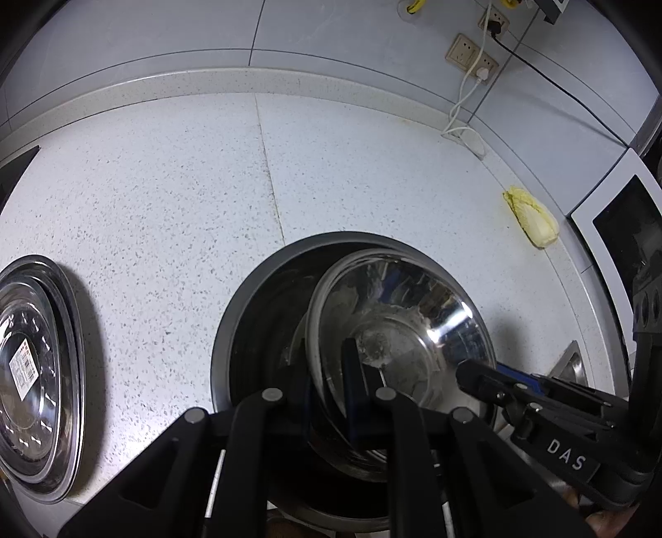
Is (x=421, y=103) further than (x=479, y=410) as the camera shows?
Yes

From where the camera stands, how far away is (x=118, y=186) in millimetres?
182

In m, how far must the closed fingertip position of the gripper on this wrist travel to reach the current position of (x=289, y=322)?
0.02

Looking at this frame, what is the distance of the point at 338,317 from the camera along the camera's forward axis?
5.49 inches

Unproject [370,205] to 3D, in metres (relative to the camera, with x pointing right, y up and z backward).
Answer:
(0.046, 0.078, -0.261)

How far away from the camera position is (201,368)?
0.14 m

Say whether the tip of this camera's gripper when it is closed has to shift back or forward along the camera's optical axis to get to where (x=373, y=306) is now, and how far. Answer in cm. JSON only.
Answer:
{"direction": "forward", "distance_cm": 2.4}

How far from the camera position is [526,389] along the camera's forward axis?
0.09 metres

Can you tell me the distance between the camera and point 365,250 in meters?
0.14

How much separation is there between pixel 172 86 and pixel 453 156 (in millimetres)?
560

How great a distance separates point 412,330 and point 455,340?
3.2 cm

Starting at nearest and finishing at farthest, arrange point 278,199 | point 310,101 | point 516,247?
point 278,199 < point 516,247 < point 310,101

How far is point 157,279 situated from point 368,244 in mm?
151

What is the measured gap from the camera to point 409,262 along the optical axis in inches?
5.96

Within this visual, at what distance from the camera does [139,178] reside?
0.634 feet

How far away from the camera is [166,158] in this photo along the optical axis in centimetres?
21.7

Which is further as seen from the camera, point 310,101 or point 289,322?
point 310,101

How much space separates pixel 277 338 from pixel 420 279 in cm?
9.5

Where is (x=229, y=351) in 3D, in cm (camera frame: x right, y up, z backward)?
(-4.3, -3.2, -10.2)

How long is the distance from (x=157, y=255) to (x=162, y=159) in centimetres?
13.4

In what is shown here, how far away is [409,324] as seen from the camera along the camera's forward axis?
0.16m

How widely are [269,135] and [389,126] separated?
0.26 m

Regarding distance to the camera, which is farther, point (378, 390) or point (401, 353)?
point (401, 353)

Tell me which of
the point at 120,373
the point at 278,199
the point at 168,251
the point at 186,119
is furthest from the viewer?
the point at 186,119

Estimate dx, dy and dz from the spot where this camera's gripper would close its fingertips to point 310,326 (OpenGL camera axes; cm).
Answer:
(-0.7, 1.5, 2.4)

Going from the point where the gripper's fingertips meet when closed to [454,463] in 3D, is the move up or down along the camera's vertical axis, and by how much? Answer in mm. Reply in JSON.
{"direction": "down", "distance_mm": 17}

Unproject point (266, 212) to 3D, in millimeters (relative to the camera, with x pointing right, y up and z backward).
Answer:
(-54, 59, -215)
